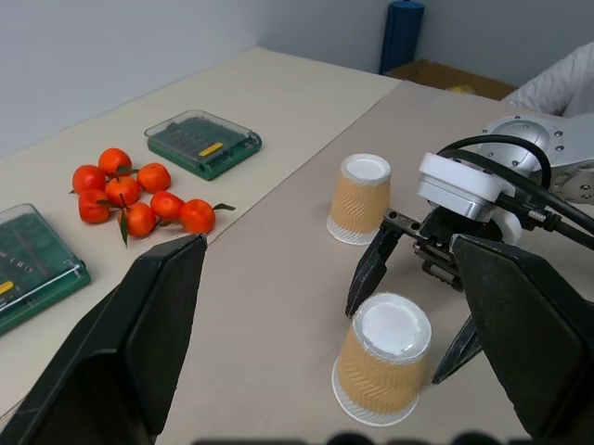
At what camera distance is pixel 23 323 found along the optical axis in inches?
13.05

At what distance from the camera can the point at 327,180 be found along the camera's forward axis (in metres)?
0.500

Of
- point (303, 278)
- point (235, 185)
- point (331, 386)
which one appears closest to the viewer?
point (331, 386)

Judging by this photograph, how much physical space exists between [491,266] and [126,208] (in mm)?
412

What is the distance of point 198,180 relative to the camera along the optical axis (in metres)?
0.499

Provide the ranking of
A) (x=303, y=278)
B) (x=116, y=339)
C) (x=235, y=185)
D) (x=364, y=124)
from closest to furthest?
(x=116, y=339), (x=303, y=278), (x=235, y=185), (x=364, y=124)

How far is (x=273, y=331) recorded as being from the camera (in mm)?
322

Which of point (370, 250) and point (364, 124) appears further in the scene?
point (364, 124)

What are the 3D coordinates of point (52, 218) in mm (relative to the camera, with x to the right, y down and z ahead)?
(-292, -7, 432)

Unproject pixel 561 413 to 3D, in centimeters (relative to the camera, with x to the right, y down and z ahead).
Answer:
(4.7, 3.4, 6.4)

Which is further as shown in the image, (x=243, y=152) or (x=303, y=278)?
(x=243, y=152)

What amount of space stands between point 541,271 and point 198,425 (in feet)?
0.883

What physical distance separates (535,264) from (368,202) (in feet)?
1.035

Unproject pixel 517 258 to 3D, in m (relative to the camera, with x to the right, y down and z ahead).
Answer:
(0.047, 0.007, 0.077)

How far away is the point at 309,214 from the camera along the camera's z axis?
1.440ft

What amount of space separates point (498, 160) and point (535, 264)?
208 millimetres

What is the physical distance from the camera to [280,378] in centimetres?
29.0

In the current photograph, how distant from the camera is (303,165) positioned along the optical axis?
526 mm

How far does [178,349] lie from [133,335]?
0.070 ft

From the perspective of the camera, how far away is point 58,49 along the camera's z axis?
1.864 ft

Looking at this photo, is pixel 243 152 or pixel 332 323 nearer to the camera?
pixel 332 323

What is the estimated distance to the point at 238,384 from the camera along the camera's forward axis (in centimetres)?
28.9
